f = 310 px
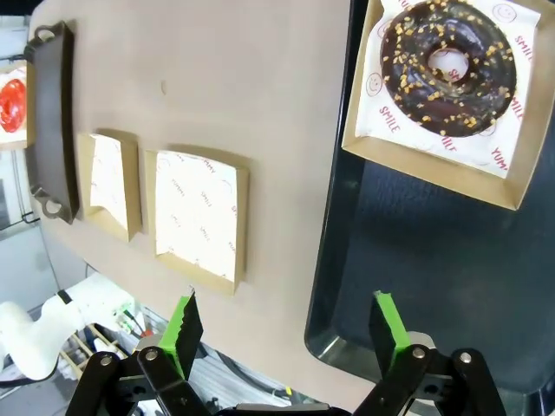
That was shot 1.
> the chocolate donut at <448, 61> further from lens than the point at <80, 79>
no
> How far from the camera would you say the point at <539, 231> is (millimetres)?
182
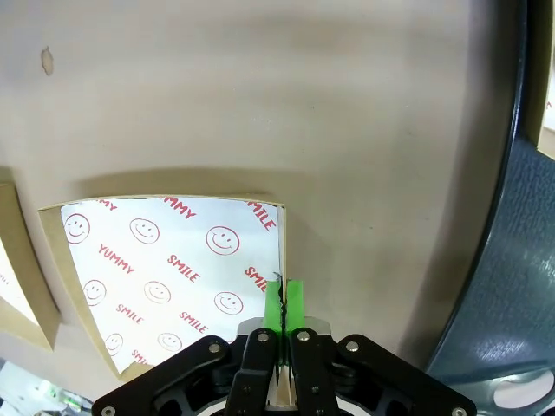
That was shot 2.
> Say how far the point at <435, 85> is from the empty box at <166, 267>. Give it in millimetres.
160
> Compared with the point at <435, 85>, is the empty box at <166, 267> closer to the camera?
no
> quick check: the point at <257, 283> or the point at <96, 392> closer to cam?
point at <257, 283>
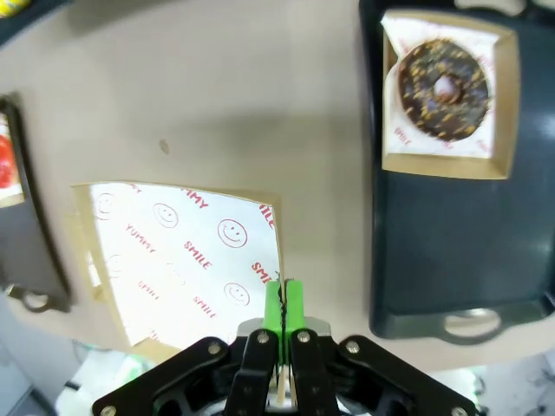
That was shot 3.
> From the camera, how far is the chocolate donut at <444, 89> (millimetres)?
233
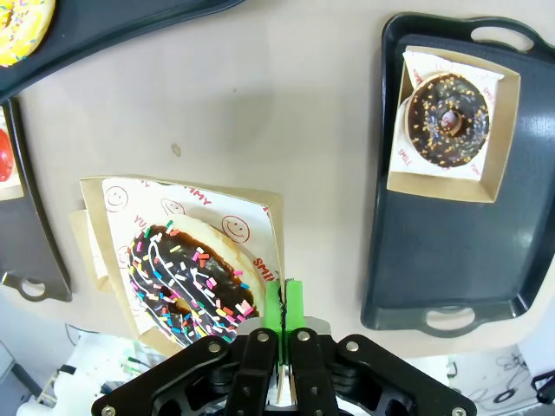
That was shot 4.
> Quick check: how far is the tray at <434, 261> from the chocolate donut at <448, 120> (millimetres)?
189
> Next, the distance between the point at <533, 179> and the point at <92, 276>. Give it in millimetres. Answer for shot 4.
634
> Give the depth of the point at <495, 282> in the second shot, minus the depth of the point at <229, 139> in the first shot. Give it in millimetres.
-147
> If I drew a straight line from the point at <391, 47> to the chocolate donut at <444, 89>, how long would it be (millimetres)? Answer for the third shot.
60
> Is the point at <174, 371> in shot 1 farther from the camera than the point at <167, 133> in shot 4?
no
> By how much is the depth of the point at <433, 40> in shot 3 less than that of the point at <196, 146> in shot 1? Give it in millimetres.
102
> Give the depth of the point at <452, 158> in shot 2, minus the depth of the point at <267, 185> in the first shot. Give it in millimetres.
-164
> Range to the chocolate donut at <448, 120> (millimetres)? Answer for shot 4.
258
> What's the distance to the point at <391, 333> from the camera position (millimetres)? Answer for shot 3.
345
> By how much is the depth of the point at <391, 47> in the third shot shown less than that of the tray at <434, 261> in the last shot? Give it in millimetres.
142
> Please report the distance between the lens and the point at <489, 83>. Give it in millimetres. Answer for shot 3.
243
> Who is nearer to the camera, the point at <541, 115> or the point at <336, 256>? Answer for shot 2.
point at <541, 115>
